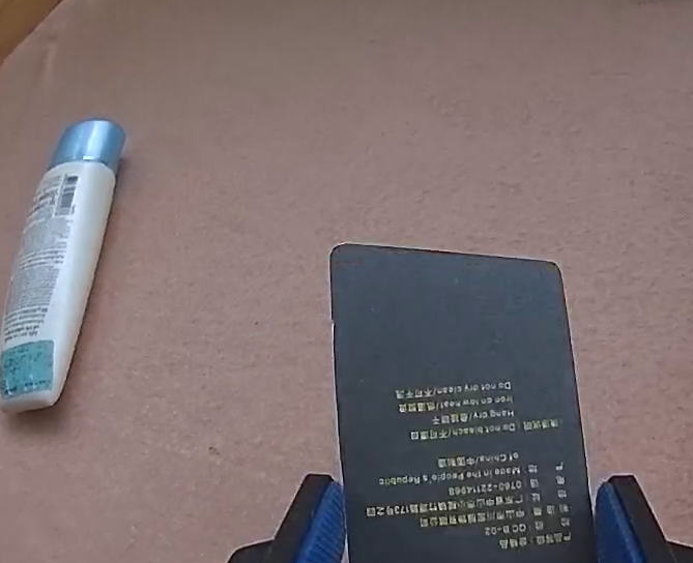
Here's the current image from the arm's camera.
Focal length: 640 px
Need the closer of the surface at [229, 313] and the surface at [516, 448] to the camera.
Closer: the surface at [516, 448]
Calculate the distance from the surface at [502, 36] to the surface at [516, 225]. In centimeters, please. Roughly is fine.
Looks like 12 cm.
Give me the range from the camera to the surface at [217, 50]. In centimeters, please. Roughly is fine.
The camera is 35 cm from the surface at [217, 50].
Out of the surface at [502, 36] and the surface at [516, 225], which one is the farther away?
The surface at [502, 36], by depth.
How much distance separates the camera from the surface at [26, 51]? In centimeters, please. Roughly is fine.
The surface at [26, 51] sits about 44 cm away.
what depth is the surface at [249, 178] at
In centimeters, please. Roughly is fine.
Close to 28 cm.
